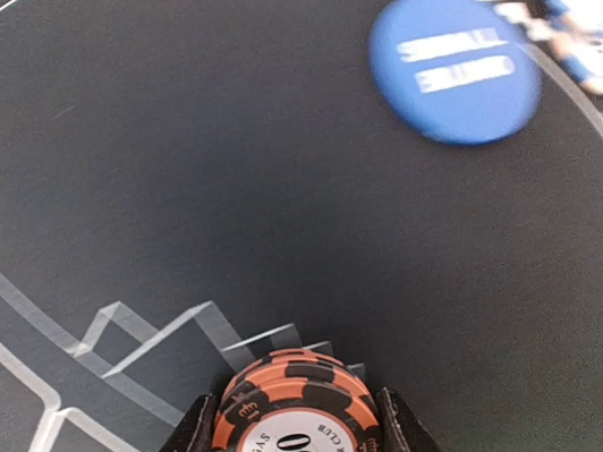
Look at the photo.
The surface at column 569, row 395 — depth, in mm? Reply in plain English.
Estimated at 98 mm.

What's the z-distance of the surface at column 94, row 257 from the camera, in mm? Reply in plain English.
It's about 95 mm away.

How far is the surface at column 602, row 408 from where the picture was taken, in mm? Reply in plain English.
About 99 mm.

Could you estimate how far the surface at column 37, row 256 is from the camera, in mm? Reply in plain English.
Its depth is about 95 mm.

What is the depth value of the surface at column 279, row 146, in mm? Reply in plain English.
Maybe 98 mm.

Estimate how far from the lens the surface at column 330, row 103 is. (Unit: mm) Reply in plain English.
About 99 mm from the camera.

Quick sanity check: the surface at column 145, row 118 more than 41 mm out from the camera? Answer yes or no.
Yes

